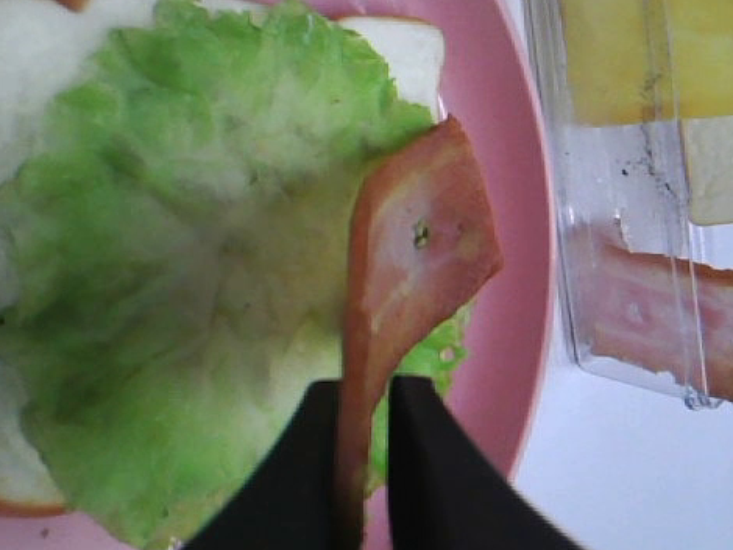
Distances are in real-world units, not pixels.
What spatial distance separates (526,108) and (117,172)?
0.402 ft

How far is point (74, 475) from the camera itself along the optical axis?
0.135 m

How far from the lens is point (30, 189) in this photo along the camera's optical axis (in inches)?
5.02

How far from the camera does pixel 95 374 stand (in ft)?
0.444

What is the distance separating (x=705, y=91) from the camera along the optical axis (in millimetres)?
232

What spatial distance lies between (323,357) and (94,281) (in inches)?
2.23

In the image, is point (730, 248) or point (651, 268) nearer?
point (651, 268)

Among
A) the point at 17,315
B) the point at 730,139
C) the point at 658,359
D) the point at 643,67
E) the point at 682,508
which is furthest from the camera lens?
the point at 682,508

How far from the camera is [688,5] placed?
0.752 ft

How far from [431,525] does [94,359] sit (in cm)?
7.6

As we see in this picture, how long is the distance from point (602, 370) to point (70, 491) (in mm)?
210

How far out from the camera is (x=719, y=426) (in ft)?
1.324

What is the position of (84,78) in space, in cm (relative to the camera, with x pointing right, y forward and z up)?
(-5.0, 13.6, 3.5)

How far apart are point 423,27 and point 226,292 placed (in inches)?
3.68

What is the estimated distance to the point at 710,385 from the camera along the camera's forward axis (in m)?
0.257

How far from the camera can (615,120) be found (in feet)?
0.848

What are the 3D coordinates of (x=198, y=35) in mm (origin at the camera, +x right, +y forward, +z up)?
(-32, 147, 47)

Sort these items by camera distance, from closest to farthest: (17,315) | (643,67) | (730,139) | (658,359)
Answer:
(17,315), (643,67), (658,359), (730,139)

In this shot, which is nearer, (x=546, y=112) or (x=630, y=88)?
(x=630, y=88)

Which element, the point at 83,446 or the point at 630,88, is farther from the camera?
the point at 630,88

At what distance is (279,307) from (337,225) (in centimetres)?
2.2

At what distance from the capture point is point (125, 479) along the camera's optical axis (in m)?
0.142

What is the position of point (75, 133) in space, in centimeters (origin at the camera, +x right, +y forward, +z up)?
(-5.0, 13.3, 2.5)
